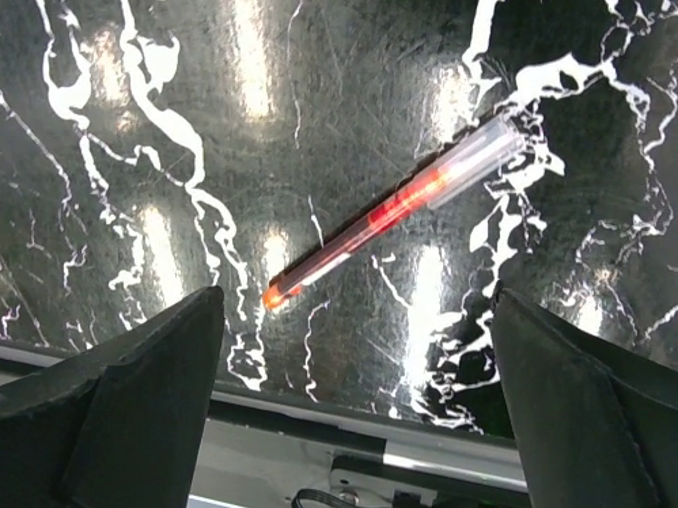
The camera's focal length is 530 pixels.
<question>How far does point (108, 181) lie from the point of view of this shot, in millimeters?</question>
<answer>241 millimeters.</answer>
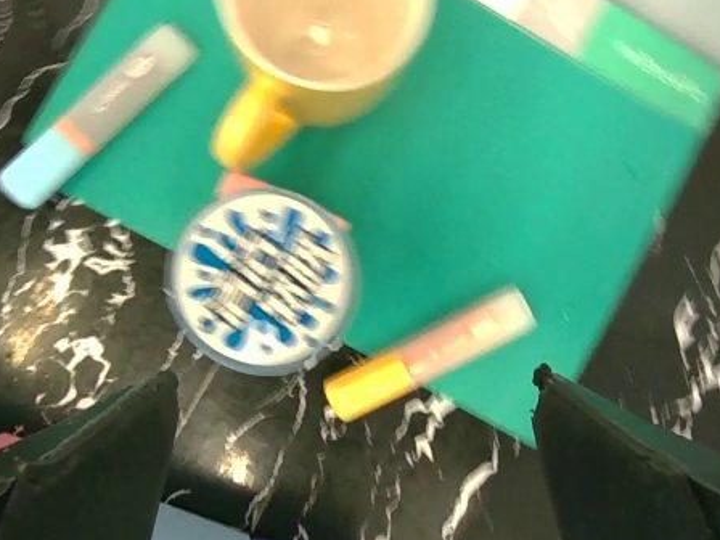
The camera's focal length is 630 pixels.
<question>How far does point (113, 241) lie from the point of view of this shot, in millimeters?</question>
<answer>337 millimeters.</answer>
